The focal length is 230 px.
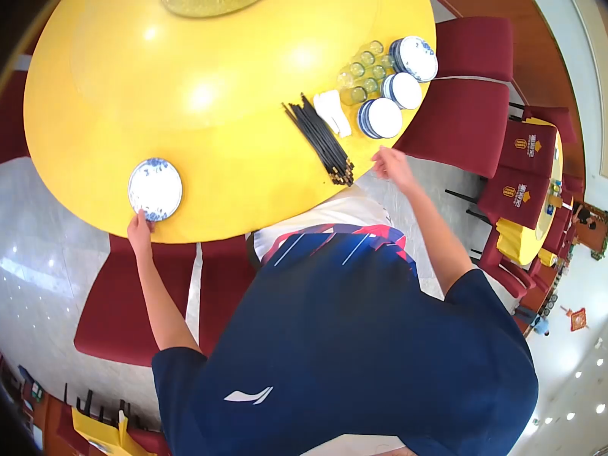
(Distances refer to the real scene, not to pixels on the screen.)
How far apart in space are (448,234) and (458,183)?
1909 mm

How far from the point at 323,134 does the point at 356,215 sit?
0.242 metres

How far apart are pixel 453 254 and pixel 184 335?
56.1 cm

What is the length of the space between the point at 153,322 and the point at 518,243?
93.78 inches

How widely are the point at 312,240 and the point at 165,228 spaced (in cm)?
42.9

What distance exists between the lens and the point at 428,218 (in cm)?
43.9

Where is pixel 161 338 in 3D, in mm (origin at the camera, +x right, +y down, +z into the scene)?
(-297, 218, 370)

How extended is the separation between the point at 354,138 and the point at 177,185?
0.503m

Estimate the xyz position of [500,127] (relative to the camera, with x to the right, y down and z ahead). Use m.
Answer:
(0.680, -0.368, 0.544)

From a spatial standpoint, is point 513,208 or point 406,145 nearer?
point 406,145

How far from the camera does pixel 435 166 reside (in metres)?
1.673

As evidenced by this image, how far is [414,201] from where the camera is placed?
0.459 m

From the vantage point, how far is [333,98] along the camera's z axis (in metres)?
0.542

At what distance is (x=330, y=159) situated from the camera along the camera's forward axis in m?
0.636

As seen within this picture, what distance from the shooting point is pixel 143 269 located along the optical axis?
43.7cm

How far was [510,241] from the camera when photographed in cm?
151.0

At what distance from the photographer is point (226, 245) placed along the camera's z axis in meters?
0.816

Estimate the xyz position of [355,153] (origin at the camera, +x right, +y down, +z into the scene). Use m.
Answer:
(0.149, -0.220, 0.650)

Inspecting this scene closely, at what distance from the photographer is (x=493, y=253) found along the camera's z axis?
1.752 metres
